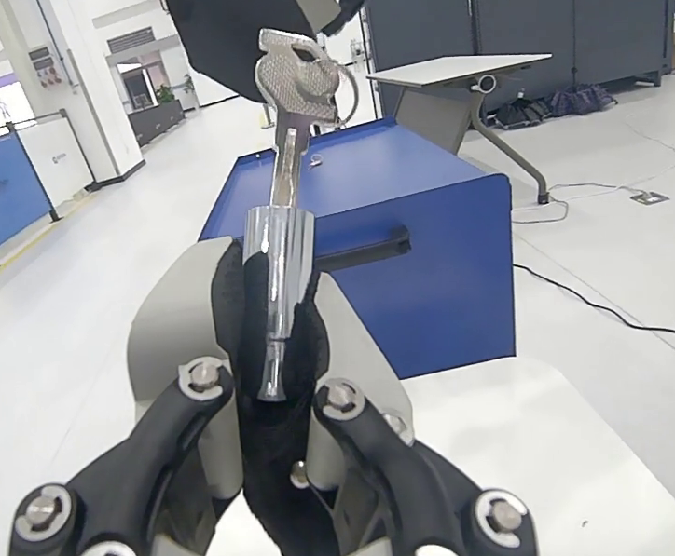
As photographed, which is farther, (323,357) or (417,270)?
(417,270)

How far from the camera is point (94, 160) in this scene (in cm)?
575.3

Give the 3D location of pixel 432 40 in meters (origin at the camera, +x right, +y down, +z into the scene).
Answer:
(0.812, -2.044, 3.951)

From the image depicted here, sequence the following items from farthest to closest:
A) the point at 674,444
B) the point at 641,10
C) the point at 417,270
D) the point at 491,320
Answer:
the point at 641,10
the point at 674,444
the point at 491,320
the point at 417,270

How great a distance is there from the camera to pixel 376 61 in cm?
401.5

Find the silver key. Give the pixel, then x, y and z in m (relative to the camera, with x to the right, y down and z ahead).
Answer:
(298, 81), at (-0.011, -0.056, 0.126)

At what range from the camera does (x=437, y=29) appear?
12.815 ft

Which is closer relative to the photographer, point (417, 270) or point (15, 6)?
point (417, 270)

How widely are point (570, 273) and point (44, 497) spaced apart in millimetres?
2109

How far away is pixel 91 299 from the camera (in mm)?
2604

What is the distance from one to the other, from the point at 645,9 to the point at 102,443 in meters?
5.353

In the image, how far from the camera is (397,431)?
92mm

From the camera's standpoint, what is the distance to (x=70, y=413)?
1612 millimetres

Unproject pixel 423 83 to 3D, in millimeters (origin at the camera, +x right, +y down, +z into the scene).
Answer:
(423, -962, 2274)

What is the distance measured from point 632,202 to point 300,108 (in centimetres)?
271.8

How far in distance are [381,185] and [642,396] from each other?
111.1 cm

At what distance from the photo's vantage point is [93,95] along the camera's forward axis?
535.7 cm

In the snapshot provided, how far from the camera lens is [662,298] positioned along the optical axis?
166.6 cm
